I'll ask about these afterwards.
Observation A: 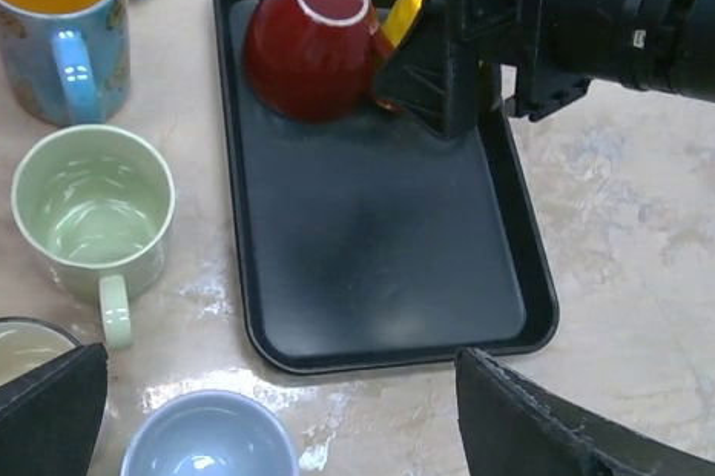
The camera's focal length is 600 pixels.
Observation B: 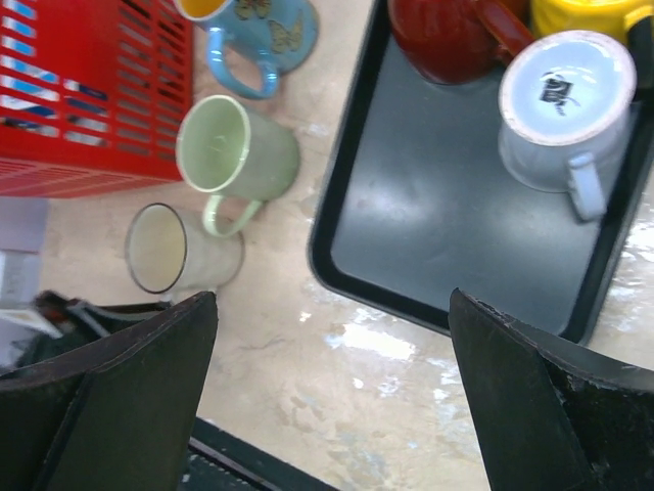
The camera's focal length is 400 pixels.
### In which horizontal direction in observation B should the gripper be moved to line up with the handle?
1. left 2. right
1. left

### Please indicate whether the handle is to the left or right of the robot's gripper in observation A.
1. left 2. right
1. left

